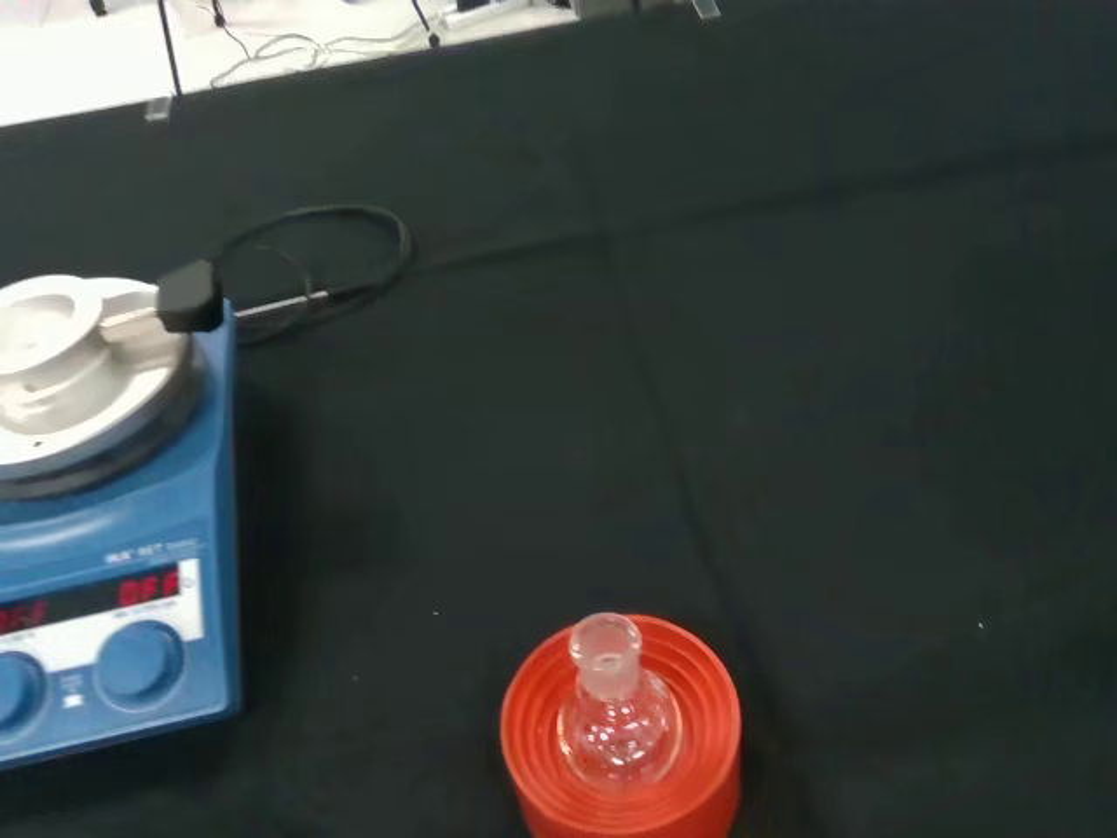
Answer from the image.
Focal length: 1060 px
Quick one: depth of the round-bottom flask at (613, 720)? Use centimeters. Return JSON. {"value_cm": 41.2}
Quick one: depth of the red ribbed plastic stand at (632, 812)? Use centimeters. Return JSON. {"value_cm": 40.2}
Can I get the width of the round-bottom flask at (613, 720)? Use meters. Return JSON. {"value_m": 0.042}
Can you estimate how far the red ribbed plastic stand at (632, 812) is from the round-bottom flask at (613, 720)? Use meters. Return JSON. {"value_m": 0.034}
